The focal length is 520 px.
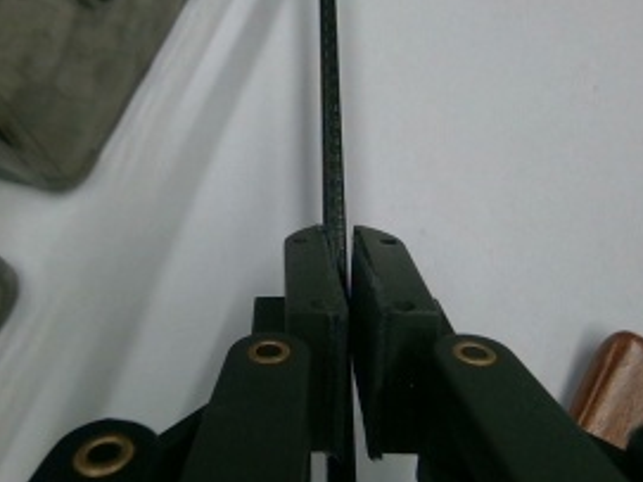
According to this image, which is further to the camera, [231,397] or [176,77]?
[176,77]

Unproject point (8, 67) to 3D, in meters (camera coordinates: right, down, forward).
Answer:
(-0.065, -0.036, 0.103)

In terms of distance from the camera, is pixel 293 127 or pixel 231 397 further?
pixel 293 127

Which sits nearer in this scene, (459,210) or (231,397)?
(231,397)

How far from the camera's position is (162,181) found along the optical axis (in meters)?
0.14

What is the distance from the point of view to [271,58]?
0.16 metres

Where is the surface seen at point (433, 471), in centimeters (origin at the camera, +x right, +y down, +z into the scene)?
(1.5, 3.2, 7.3)

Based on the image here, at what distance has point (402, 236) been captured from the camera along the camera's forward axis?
0.13 metres

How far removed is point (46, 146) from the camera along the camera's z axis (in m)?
0.12

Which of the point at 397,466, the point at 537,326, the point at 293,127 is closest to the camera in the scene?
the point at 397,466

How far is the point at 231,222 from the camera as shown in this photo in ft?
0.44

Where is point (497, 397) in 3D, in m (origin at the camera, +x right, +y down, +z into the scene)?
(0.021, 0.019, 0.063)

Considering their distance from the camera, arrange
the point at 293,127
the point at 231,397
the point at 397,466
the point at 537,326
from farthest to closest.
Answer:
the point at 293,127 → the point at 537,326 → the point at 397,466 → the point at 231,397

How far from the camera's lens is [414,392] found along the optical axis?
79 millimetres

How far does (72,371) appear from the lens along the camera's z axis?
118 millimetres

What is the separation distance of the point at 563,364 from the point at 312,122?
90 mm

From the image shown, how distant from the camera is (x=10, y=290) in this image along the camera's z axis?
0.12 metres

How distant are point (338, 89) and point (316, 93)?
1.1 centimetres

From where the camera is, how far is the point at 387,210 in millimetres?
137

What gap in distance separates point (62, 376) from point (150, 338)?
22mm

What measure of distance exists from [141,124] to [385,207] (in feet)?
0.25

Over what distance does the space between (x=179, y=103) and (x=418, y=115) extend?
0.07 metres

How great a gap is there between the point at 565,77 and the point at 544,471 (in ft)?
0.45
